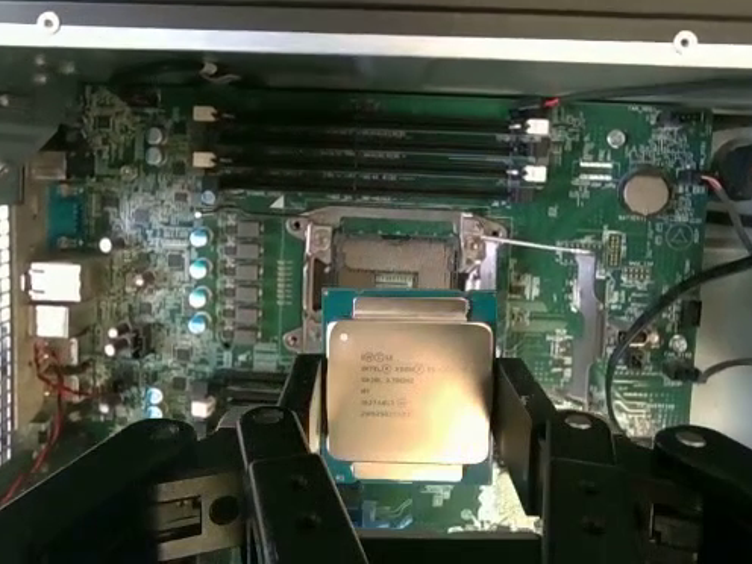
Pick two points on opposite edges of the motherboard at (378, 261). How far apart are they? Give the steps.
Actual size ≈ 30.6 cm
Edges: (46, 257), (700, 265)
Apparent size = √((700 − 46)² + (265 − 257)²) = 654 px
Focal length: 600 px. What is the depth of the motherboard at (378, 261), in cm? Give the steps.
Depth = focal length × actual size ÷ apparent size = 600 × 30.6 ÷ 654 = 28.1 cm
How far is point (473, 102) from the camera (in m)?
0.279
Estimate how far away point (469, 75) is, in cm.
23.0
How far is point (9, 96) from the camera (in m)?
0.205
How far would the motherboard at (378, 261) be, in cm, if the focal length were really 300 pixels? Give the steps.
Depth = focal length × actual size ÷ apparent size = 300 × 30.6 ÷ 654 = 14.0 cm
